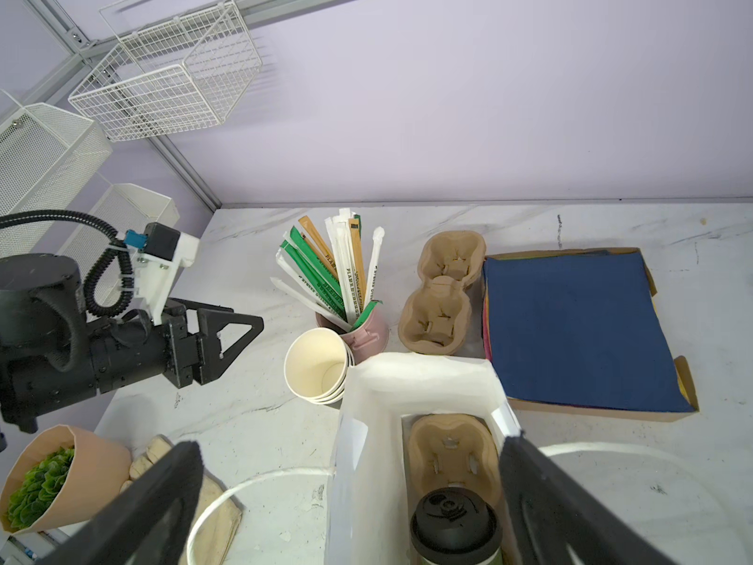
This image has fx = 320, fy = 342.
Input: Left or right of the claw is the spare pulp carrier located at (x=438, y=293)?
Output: right
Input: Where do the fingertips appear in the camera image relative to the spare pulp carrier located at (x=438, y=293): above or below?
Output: below
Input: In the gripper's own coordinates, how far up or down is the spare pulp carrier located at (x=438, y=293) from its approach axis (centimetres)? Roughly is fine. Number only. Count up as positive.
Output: -16
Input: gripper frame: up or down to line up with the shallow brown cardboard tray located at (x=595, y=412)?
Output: down
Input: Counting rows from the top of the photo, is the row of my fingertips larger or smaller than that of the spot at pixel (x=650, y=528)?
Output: smaller
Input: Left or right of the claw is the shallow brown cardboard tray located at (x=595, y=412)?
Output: right
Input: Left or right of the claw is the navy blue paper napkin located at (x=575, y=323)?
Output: right
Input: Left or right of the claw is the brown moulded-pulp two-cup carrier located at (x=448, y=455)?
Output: right
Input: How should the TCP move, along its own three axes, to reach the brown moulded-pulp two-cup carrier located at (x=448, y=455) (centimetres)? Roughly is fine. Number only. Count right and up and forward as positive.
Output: [14, -31, 22]
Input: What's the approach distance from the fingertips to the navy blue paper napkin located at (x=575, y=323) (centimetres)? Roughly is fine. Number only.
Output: 29
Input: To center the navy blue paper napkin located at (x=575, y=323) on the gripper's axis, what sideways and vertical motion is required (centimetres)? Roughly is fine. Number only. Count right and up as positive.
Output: [30, -15]
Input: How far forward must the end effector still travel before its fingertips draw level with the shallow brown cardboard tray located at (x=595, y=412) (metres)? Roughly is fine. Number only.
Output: 0.22
